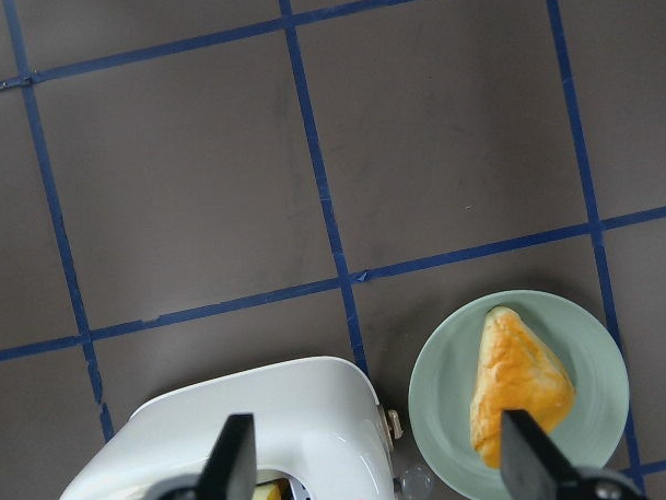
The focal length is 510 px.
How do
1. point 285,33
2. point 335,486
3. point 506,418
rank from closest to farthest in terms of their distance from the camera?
point 506,418 < point 335,486 < point 285,33

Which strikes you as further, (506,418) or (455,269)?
(455,269)

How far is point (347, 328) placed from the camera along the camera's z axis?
1.560ft

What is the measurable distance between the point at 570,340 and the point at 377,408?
193 mm

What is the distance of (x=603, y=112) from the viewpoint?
46.0 centimetres

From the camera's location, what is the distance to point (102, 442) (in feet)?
1.583

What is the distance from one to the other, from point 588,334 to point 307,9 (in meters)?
0.391

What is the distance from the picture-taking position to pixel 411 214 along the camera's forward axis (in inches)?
18.42

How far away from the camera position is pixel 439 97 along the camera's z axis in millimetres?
459

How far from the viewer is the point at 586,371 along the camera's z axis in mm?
470

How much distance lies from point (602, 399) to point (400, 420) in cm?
18.8

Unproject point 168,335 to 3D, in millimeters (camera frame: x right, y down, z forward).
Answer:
(-153, 80, 475)

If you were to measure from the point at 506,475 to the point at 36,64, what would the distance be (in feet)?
1.650

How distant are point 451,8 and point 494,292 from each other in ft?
0.867

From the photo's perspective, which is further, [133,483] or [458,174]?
[458,174]

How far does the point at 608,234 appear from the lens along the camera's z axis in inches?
18.45

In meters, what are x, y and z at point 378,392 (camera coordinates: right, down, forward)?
(0.044, 0.135, 0.481)

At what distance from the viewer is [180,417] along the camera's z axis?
1.282 ft

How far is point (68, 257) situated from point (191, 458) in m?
0.248

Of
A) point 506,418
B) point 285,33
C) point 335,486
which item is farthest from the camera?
point 285,33

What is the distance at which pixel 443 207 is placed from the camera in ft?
1.533

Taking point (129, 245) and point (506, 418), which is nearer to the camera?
point (506, 418)

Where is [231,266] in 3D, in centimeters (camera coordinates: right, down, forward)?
(-9.4, 1.5, 47.1)
